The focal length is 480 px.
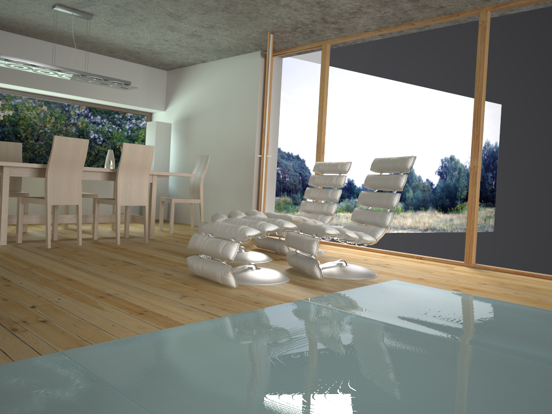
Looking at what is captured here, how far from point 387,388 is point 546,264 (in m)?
3.11

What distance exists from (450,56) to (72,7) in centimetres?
397

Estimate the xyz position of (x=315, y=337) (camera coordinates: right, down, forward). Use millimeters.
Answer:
(178, 659, 2170)

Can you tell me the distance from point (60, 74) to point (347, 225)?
3431 millimetres

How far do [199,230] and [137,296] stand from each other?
1379 mm

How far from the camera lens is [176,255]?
169 inches

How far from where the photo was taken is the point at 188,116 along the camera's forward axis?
7.42m

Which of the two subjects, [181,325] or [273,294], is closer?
[181,325]

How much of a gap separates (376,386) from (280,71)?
18.1 ft

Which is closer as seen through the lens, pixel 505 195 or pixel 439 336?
pixel 439 336

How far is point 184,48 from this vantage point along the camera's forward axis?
6.44 m

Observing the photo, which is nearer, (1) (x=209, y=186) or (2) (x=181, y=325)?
(2) (x=181, y=325)

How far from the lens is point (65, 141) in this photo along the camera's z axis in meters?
4.35

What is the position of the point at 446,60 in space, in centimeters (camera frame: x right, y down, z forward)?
(169, -132, 475)

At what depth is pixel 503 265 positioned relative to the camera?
14.2ft

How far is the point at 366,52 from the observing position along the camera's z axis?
5.40m

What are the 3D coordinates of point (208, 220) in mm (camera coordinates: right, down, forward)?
(-986, 412, 7017)

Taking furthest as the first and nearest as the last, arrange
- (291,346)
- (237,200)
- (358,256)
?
(237,200)
(358,256)
(291,346)

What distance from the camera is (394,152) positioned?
5.12 meters

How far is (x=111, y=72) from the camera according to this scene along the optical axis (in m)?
7.16

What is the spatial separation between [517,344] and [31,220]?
456cm

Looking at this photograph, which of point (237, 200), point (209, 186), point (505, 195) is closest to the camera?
point (505, 195)

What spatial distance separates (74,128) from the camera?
723cm
